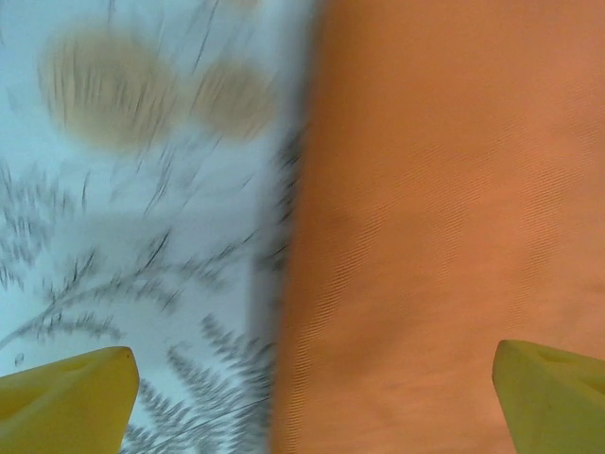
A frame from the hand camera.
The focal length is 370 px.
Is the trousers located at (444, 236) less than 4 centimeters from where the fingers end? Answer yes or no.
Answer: no
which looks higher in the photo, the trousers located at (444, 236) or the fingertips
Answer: the trousers located at (444, 236)
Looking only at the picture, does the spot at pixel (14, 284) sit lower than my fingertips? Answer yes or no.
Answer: no
